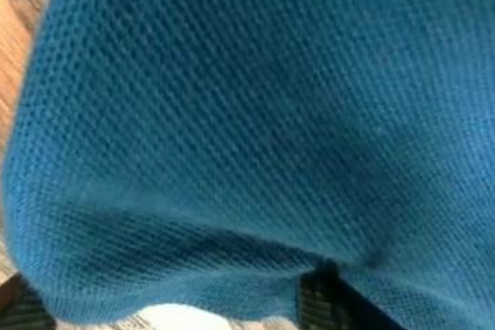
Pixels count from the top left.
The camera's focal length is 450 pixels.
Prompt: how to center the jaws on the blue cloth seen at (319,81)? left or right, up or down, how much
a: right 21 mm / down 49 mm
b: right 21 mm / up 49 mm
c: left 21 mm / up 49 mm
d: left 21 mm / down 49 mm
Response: b

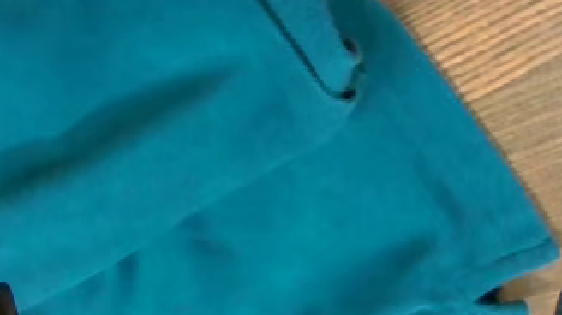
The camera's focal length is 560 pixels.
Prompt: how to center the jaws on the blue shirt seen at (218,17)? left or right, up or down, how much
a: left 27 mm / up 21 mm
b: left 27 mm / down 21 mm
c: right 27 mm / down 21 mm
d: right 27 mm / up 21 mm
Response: a

